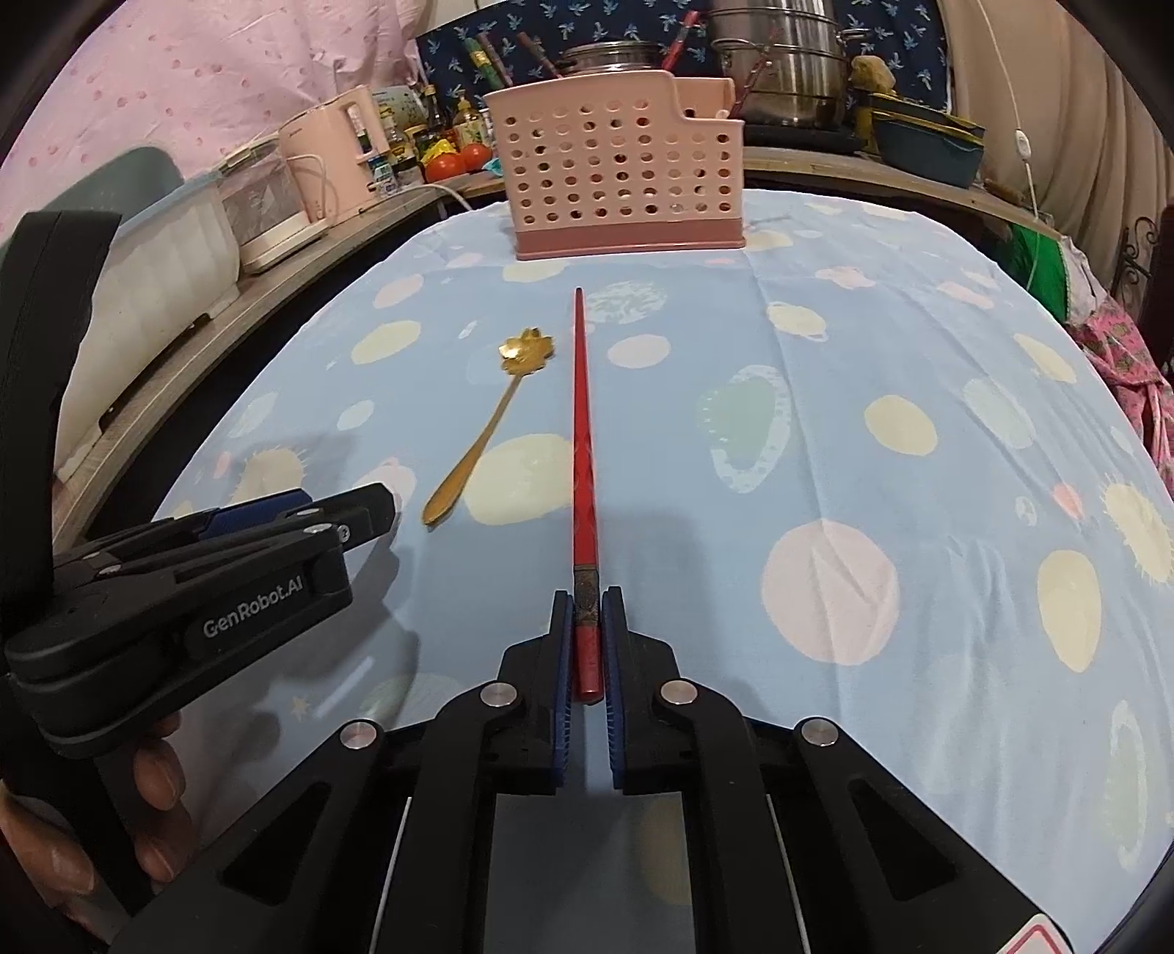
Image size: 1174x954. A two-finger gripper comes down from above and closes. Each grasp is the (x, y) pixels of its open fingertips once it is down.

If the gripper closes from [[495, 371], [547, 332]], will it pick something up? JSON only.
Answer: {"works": true}

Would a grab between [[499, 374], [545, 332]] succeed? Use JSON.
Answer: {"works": true}

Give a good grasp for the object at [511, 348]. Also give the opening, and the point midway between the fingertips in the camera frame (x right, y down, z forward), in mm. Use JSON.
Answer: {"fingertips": [[489, 380], [559, 327]], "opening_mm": 53, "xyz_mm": [-32, -72, 223]}

